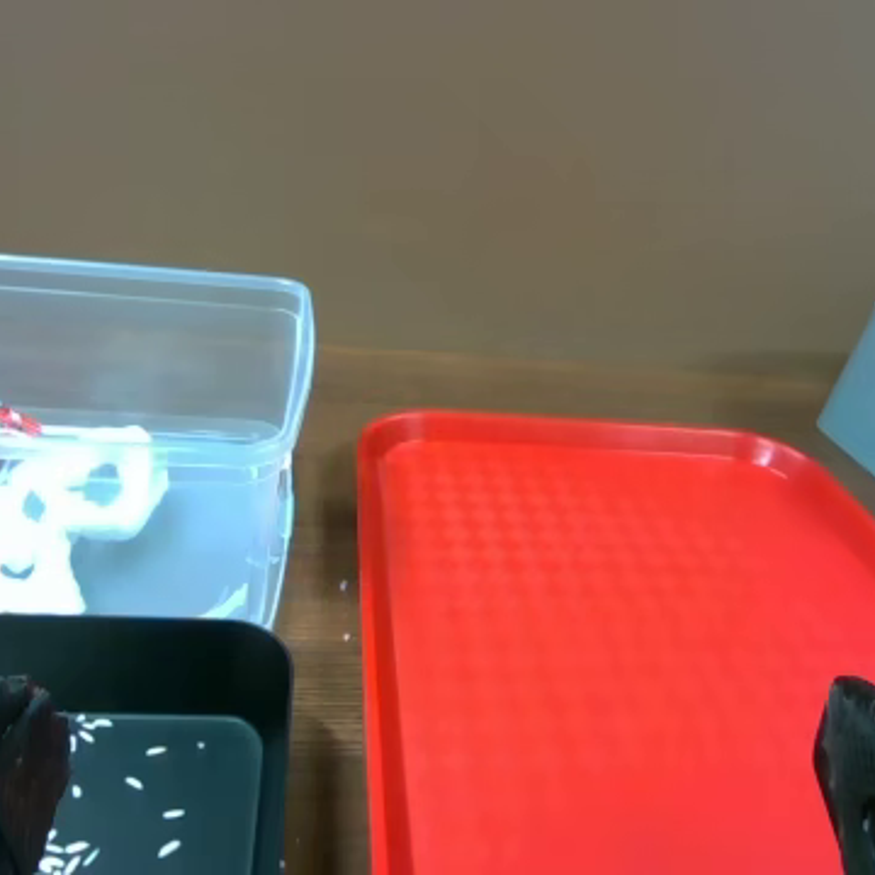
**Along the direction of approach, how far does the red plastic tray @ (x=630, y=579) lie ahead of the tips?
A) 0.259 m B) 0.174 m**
A

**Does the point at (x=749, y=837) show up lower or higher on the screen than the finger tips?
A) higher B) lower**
B

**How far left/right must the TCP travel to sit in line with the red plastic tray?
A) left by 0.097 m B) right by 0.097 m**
B

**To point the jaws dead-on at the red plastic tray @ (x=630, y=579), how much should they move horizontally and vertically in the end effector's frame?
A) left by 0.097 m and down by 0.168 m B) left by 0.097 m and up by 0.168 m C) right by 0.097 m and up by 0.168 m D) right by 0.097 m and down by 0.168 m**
D

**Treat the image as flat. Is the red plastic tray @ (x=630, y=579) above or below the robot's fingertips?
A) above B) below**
A

